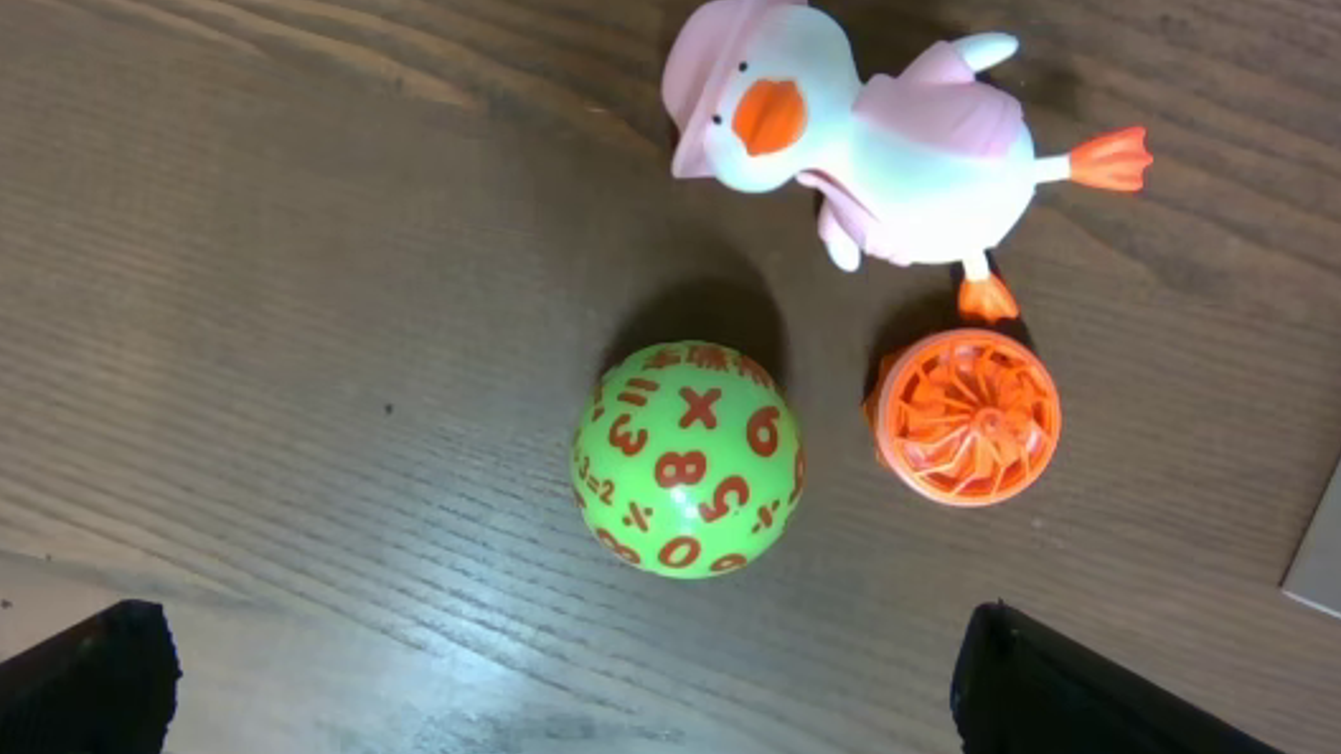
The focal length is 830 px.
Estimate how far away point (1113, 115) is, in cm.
25.5
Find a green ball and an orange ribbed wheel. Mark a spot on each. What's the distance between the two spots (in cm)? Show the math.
Green ball: at (687, 443), depth ≈ 20.6 cm
Orange ribbed wheel: at (968, 417), depth ≈ 23.6 cm
Offset in the image plane ≈ 8.6 cm
Depth offset = 23.6 - 20.6 = 3.0 cm
Straight-line distance = √(offset in the image plane² + depth offset²) = √(8.6² + 3.0²) = 9.1 cm
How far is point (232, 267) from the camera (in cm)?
28.1
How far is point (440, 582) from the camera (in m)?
0.280
